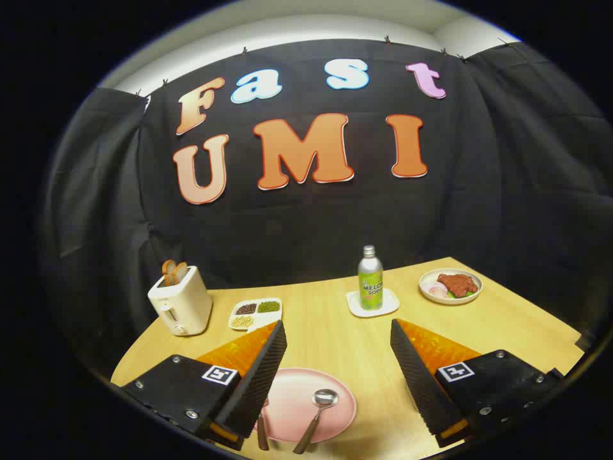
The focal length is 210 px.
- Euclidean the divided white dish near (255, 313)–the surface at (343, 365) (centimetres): 28.5
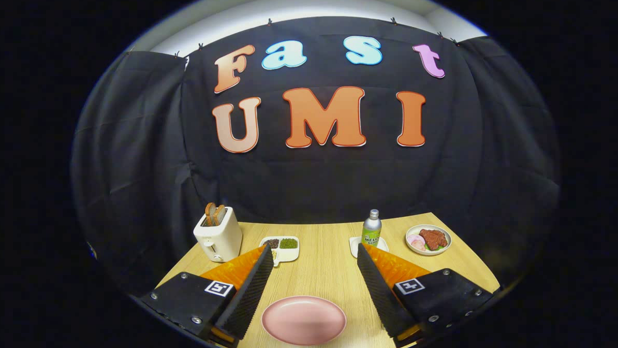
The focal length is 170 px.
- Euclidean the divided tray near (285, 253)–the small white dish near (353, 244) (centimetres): 25.0
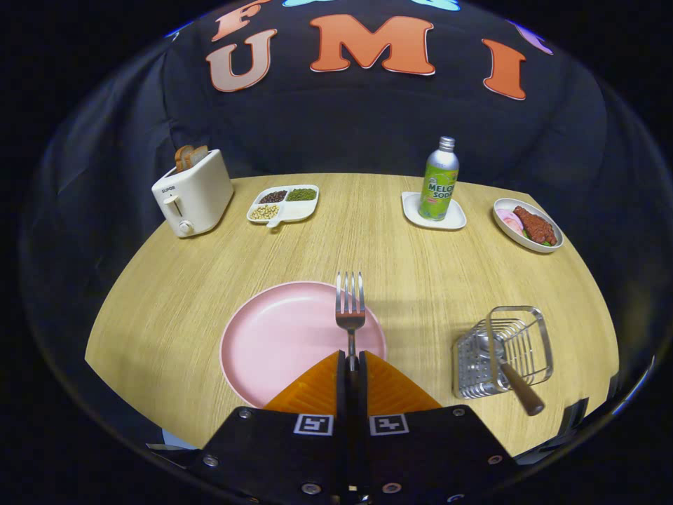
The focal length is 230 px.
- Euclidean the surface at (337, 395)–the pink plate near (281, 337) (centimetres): 20.0
